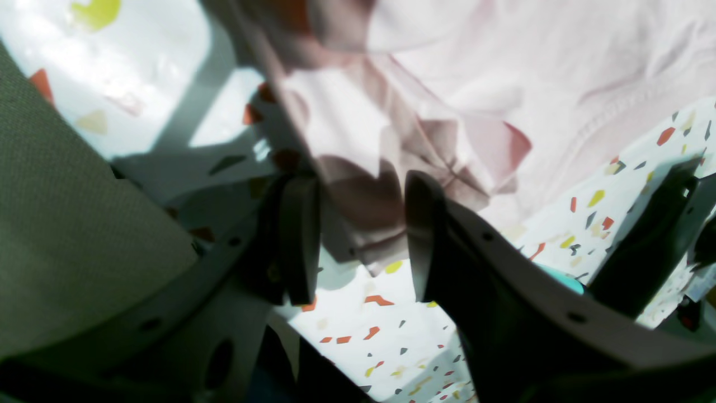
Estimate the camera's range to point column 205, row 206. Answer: 116 millimetres
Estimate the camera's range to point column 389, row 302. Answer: 180 millimetres
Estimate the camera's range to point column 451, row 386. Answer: 290 millimetres
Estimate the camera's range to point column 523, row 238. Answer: 196 millimetres
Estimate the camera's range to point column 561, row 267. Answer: 238 millimetres
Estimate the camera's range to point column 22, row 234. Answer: 775 millimetres
